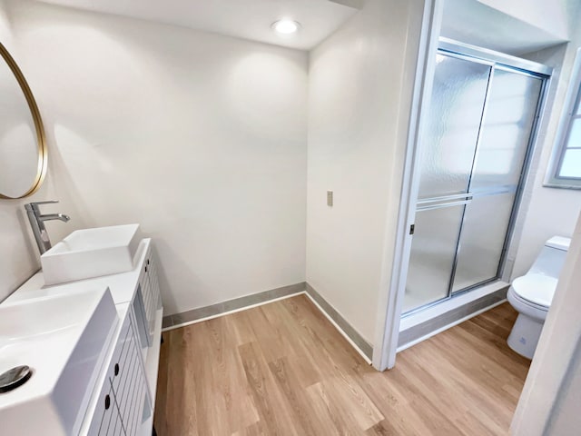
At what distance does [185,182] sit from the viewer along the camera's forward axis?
5.79ft

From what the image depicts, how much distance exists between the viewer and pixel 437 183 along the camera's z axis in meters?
1.72

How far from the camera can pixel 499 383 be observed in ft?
4.82

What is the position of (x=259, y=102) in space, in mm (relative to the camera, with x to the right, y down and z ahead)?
(-248, -916, 1846)

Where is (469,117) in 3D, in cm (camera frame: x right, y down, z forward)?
(133, -74, 172)

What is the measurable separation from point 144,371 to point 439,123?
2.26 meters

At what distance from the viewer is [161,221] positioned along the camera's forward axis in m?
1.76

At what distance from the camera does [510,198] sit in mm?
2199

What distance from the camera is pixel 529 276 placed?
1839 mm

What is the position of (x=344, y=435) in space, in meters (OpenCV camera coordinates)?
(0.28, 1.13, 1.21)

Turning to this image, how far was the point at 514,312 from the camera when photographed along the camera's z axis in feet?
6.95

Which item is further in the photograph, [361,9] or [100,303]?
[361,9]

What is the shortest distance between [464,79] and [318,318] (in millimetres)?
2152

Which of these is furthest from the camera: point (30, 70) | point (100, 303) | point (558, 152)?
point (558, 152)

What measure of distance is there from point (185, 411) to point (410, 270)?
1.75m

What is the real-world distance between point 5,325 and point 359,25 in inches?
84.9

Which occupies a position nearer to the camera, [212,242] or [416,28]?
[416,28]

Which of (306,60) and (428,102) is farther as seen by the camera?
(306,60)

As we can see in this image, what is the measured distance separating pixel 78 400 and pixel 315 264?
183 cm

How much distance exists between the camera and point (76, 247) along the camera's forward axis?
1.33 metres

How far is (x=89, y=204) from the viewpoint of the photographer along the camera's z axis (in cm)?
154

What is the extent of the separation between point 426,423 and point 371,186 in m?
1.34

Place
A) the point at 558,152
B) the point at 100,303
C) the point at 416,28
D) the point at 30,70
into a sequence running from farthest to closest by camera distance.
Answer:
the point at 558,152, the point at 30,70, the point at 416,28, the point at 100,303
